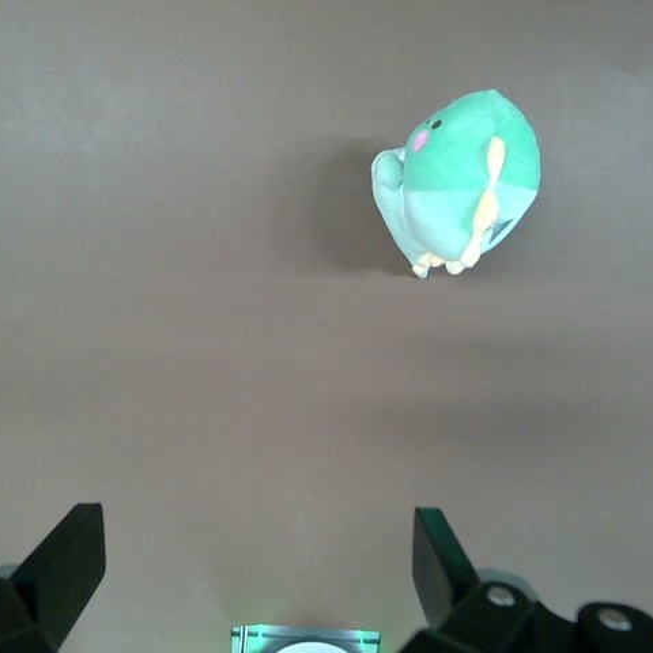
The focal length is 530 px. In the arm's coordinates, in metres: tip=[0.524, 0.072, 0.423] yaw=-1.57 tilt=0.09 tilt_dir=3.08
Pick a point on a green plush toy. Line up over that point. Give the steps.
Green plush toy: at (453, 191)
Going straight down, the gripper lands at: (287, 302)
Gap right in the picture ≈ 0.127 m
Gap up in the picture ≈ 0.111 m
Picture right, in the arm's axes = (cos(yaw), sin(yaw)) = (cos(-1.57), sin(-1.57)) = (0.001, -1.000)
Picture up, in the arm's axes = (-sin(yaw), cos(yaw)) = (1.000, 0.001)
Move = gap right × picture right + gap up × picture up = 0.127 × (0.001, -1.000) + 0.111 × (1.000, 0.001) = (0.111, -0.127) m
Target = tip + move = (0.524, 0.072) + (0.111, -0.127) = (0.635, -0.055) m
Length of the move = √(0.111² + (-0.127)²) = 0.169 m
Lined up before moving (within 0.02 m)? 0.169 ≥ 0.02, so no
